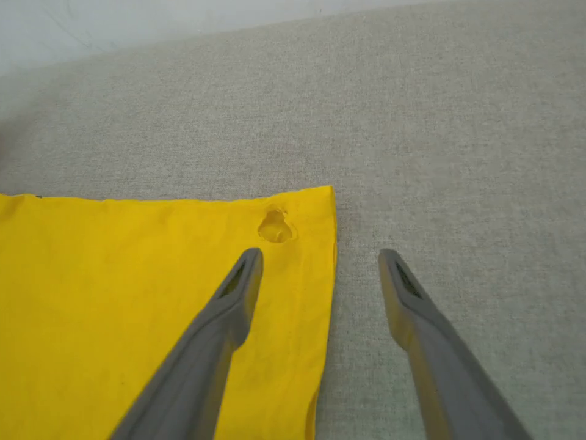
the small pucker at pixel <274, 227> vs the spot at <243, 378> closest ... The spot at <243, 378>
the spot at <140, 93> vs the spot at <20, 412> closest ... The spot at <20, 412>
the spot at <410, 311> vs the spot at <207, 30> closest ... The spot at <410, 311>
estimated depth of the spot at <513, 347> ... 5 in
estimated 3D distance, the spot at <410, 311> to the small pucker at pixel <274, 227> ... 4 in
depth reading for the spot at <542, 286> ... 5 in
